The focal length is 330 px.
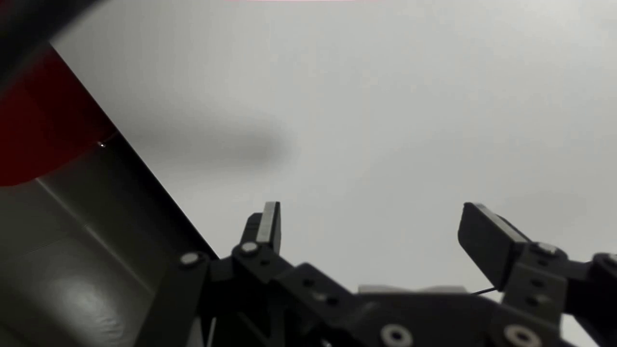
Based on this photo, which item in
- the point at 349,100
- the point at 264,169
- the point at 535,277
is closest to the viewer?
the point at 535,277

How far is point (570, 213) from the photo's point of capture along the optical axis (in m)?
0.302

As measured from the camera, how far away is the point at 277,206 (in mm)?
153

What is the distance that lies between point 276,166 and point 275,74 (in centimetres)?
7.9

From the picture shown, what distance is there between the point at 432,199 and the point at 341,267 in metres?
0.117

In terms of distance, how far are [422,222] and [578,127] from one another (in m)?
0.143

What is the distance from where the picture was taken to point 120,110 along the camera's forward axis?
0.882ft

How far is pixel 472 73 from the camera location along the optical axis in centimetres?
24.2

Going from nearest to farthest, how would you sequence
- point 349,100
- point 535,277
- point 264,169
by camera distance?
1. point 535,277
2. point 349,100
3. point 264,169

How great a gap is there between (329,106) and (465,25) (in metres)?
0.108

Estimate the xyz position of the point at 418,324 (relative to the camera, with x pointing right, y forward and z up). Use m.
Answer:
(0.027, 0.077, -0.035)

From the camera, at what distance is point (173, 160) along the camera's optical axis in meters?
0.290

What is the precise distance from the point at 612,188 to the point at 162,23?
39.0 cm

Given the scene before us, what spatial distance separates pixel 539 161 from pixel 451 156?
72mm

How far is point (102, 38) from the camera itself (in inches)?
9.52

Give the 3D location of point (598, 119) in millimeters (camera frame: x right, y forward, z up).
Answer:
(227, 255, 42)

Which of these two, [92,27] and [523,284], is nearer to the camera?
[523,284]

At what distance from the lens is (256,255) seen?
0.360 ft

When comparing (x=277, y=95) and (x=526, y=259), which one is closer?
(x=526, y=259)

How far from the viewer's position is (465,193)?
0.294 m

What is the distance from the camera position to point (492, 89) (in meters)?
0.248

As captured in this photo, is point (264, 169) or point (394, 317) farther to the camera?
point (264, 169)

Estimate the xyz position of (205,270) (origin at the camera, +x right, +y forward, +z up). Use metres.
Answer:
(-0.031, 0.103, -0.030)
